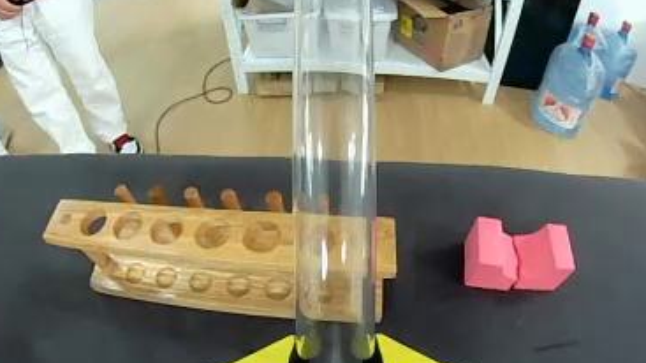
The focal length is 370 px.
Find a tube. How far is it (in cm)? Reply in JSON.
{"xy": [331, 155], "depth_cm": 9.3}
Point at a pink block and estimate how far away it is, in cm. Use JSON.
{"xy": [488, 247], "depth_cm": 26.0}
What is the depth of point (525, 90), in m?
1.70
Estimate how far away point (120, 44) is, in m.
2.05
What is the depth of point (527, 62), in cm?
156.4
